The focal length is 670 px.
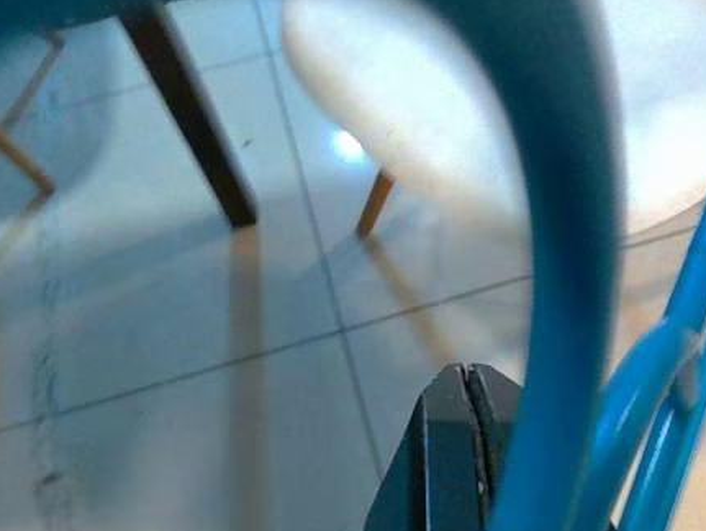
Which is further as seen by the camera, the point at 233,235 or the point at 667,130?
the point at 233,235

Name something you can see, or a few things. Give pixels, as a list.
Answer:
- blue plastic hanger (577, 243)

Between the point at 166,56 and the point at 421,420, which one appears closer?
the point at 421,420

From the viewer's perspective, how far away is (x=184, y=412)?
2.695 ft

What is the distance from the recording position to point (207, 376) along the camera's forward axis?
2.757 ft

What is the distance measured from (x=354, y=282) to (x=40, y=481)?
0.44 m

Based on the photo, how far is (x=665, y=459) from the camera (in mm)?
91

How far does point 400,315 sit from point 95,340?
0.40 m

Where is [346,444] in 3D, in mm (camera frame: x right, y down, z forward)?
(-7, 208, 764)

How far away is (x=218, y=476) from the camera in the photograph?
77.2 centimetres

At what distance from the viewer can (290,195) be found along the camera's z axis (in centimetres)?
96.6

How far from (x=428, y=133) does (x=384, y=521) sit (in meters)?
0.40

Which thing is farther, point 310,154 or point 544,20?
point 310,154

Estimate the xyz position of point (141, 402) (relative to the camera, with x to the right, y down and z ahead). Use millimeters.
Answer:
(-260, 170, 837)

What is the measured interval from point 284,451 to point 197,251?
12.63 inches

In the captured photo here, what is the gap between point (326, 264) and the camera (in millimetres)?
894

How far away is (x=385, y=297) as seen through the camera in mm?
852

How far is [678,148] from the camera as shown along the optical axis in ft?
1.26
